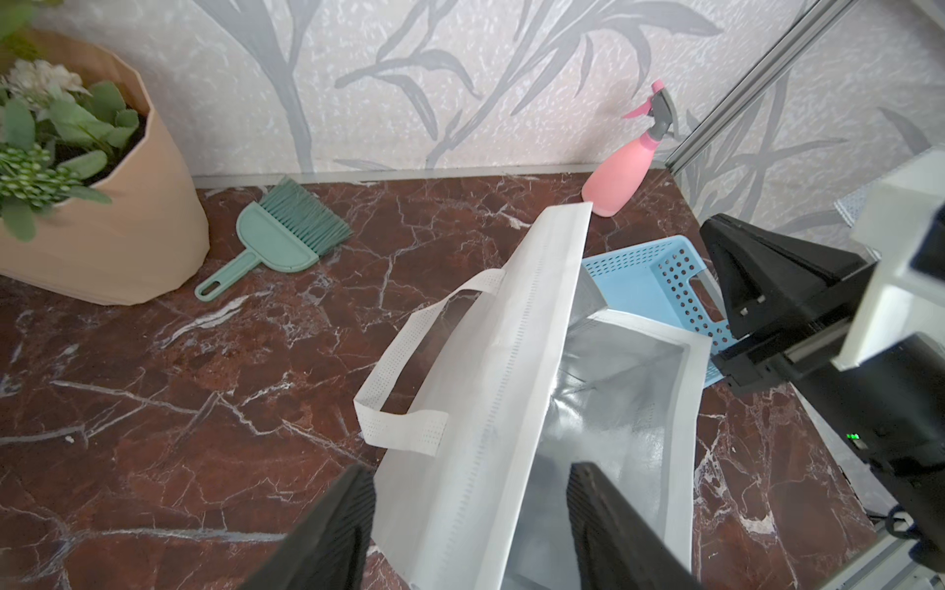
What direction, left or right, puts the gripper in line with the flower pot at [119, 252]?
Left
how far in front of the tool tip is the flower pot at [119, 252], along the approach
22.6 centimetres
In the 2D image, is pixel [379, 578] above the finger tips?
No
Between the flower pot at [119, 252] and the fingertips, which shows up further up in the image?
The flower pot at [119, 252]
